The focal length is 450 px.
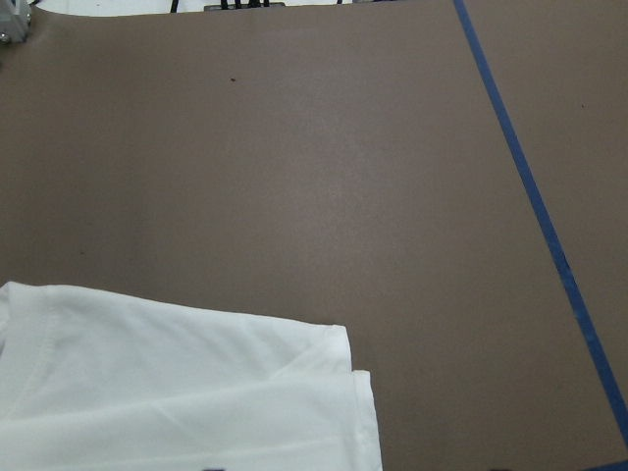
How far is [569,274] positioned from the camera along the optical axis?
32.0 cm

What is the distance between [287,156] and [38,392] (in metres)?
0.220

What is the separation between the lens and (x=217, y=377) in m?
0.272

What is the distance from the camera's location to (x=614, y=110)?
0.388 meters

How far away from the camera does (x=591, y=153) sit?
0.366 meters

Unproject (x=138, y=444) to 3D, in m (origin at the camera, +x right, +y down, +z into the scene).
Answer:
(-0.098, 0.118, 0.253)

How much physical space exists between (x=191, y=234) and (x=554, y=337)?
253 millimetres

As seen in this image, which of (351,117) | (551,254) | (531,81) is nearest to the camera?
(551,254)

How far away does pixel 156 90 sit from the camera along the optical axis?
1.168ft

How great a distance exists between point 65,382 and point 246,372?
105mm

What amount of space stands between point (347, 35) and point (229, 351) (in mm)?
285

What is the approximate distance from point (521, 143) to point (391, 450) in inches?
10.00

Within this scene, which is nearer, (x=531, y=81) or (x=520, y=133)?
(x=520, y=133)

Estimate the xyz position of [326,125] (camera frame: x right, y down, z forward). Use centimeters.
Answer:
(0.9, -8.6, 35.6)

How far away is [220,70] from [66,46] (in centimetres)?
12.5

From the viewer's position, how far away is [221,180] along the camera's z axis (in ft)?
1.077

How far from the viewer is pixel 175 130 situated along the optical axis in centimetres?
34.3

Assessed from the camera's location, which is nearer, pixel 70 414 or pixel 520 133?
pixel 70 414

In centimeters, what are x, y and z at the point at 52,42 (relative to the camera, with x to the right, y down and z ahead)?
(-21.2, -15.5, 36.5)

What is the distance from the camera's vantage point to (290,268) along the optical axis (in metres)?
0.305

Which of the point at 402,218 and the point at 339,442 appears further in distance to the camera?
the point at 402,218

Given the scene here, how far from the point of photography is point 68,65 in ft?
1.176

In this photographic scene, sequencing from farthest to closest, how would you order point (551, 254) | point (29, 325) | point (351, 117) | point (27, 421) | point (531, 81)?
point (531, 81)
point (351, 117)
point (551, 254)
point (29, 325)
point (27, 421)
